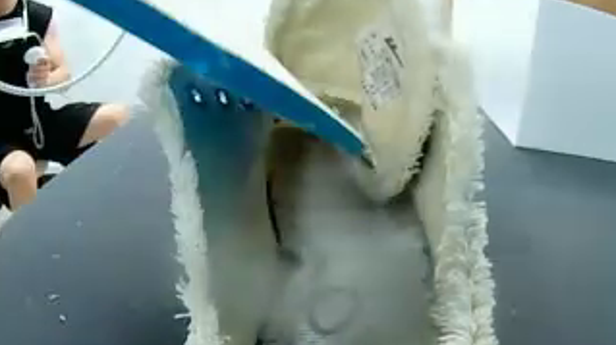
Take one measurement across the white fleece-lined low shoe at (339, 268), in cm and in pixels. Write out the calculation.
Actual span ≈ 7.3 cm
Edge pixels: (179, 291), (485, 248)
Apparent span = √((485 − 179)² + (291 − 248)²) = 309 px
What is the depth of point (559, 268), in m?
0.192
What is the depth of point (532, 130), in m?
0.334
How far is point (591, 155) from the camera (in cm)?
34.0
